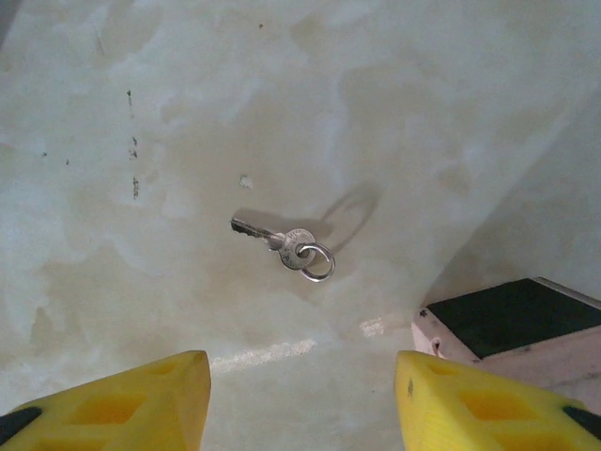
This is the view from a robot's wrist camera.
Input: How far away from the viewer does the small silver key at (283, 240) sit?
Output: 0.142 m.
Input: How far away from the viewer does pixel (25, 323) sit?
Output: 0.140 m.
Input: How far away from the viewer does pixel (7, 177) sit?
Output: 0.132 m.
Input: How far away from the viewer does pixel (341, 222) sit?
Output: 0.143 m.
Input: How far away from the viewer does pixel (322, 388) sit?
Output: 0.153 m.
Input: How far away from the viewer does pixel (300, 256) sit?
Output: 0.144 m.
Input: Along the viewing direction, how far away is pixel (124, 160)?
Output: 0.134 m.
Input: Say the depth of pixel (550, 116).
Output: 0.142 m.
